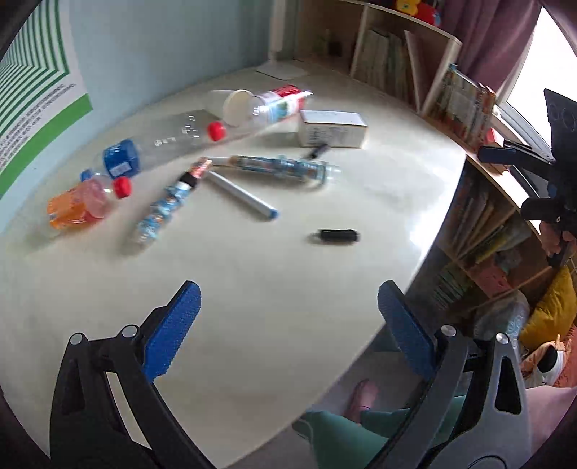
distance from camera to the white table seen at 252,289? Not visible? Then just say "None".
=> approx. 22.5 centimeters
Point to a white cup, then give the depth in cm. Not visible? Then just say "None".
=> 234,106, 34.2 centimeters
